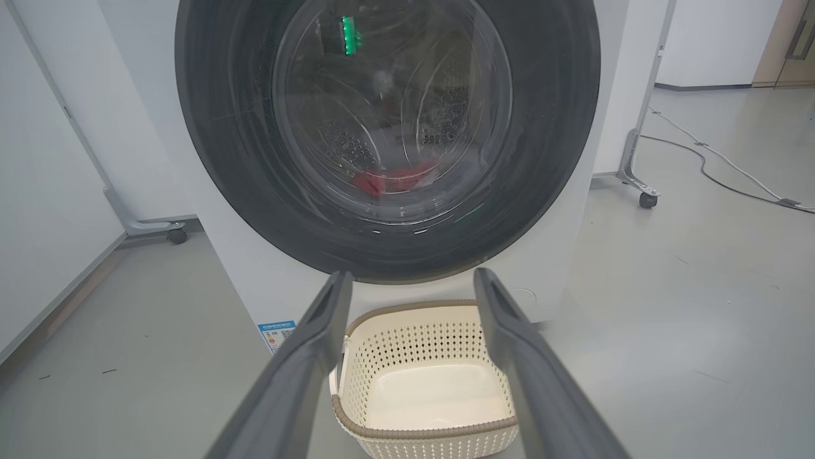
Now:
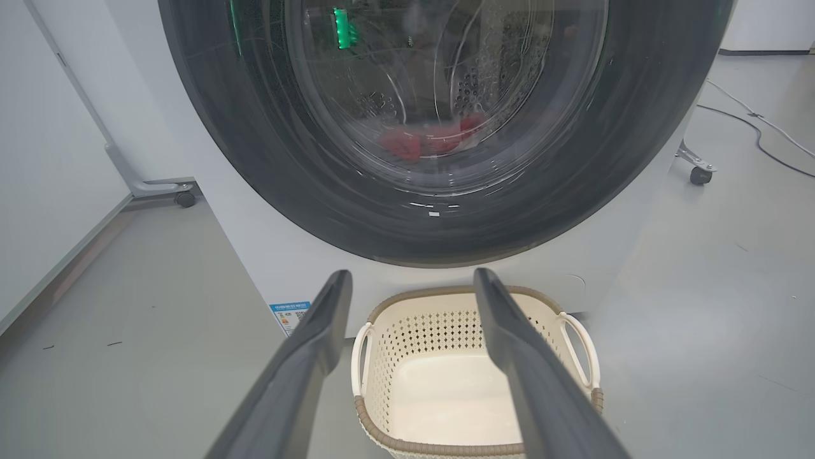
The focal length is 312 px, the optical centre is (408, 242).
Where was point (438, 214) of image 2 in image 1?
[402, 239]
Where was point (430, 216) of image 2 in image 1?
[396, 241]
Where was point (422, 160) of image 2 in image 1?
[386, 196]
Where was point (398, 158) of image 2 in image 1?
[366, 195]
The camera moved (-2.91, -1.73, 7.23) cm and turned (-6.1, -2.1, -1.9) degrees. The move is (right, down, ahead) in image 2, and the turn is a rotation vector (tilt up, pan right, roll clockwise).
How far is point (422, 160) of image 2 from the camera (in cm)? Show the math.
Same point in image 1: (386, 196)
Lens distortion: small
Corrected for the turn = (386, 196) rotated by (6.1, 2.1, 1.9) degrees = (399, 161)
Shift in x = 399 - 422 = -23 px
Pixels from centre = 399 - 408 = -9 px
Depth = (focal length * move right - pixels from centre * move ahead) / shift = (312 * (-2.91) - (-9) * 7.23) / (-23) = (-907.92 - (-65.07)) / (-23) = -842.85 / (-23) = 36.6 cm
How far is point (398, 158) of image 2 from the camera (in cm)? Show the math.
Same point in image 1: (366, 195)
Lens distortion: small
Corrected for the turn = (366, 195) rotated by (6.1, 2.1, 1.9) degrees = (379, 159)
Shift in x = 379 - 398 = -19 px
Pixels from centre = 379 - 408 = -29 px
Depth = (focal length * move right - pixels from centre * move ahead) / shift = (312 * (-2.91) - (-29) * 7.23) / (-19) = (-907.92 - (-209.67)) / (-19) = -698.25 / (-19) = 36.8 cm
